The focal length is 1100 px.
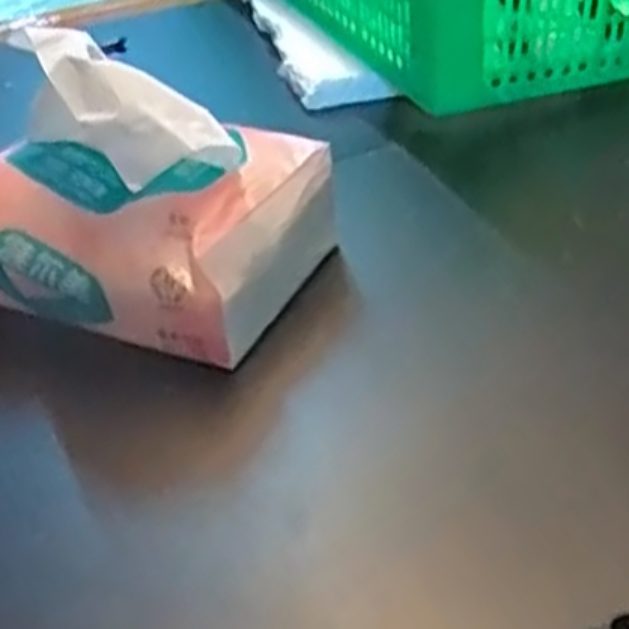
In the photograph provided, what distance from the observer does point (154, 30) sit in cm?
72.1

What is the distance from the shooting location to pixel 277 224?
0.42 meters

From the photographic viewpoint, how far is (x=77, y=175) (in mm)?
437

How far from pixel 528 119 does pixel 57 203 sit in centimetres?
24.8

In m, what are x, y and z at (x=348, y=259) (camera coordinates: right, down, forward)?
(0.015, -0.024, 0.471)

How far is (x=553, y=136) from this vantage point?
0.54 metres

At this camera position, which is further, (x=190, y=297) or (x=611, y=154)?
(x=611, y=154)

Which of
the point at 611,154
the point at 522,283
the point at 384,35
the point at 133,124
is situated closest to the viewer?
the point at 133,124

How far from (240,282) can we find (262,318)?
2.0 cm

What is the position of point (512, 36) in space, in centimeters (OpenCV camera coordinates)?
(9.9, -14.0, 54.1)

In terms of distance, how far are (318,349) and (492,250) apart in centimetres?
9.5

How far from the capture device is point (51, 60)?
0.42m

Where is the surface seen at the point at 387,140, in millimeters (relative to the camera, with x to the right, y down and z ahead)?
(37, -87, 548)

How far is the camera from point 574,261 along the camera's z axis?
451mm

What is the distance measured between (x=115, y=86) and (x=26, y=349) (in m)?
0.11

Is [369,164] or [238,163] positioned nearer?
[238,163]

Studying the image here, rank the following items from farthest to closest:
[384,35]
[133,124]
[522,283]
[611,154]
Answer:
1. [384,35]
2. [611,154]
3. [522,283]
4. [133,124]

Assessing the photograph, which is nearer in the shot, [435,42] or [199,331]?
[199,331]

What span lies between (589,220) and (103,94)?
8.43 inches

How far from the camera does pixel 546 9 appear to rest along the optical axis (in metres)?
0.54

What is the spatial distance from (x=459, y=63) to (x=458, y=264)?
0.409 feet

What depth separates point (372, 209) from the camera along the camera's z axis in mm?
499

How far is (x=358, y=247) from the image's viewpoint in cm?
47.9
